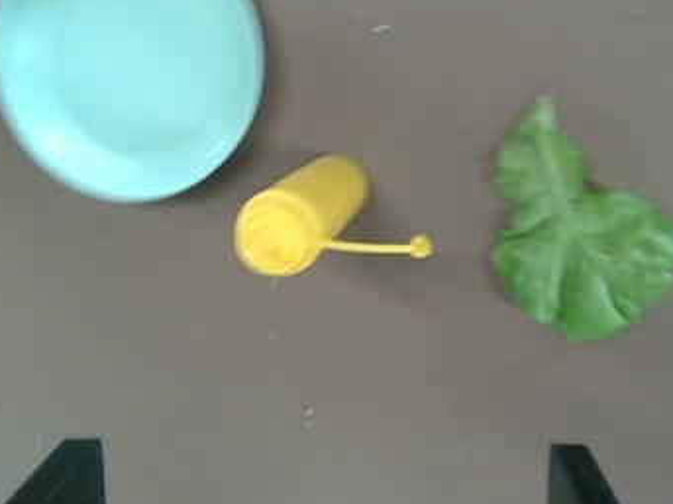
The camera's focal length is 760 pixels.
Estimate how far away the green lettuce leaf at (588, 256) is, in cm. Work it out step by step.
Real size ~ 14.5 cm
Opposite edges: (497, 163), (642, 311)
Size in pixels = sqrt((642 - 497)**2 + (311 - 163)**2) = 207 px
Distance = focal length * real size / size in pixels = 760 * 14.5 / 207 = 53.2 cm
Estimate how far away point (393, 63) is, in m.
0.52
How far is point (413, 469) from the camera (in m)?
0.58
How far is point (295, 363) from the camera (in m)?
0.58
